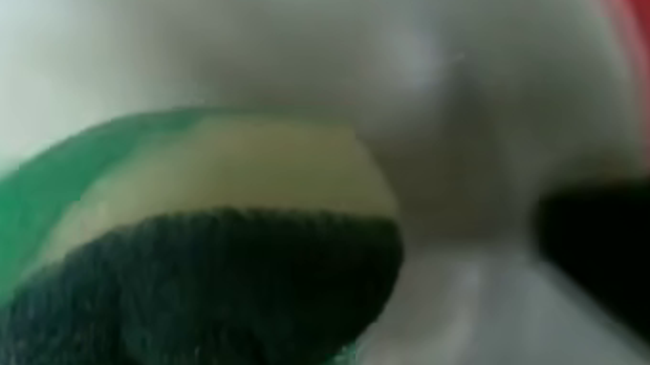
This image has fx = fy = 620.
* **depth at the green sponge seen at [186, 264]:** 0.082 m.
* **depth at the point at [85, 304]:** 0.082 m.
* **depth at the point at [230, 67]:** 0.095 m.
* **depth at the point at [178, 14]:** 0.094 m.
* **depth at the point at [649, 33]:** 0.139 m.
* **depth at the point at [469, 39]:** 0.109 m.
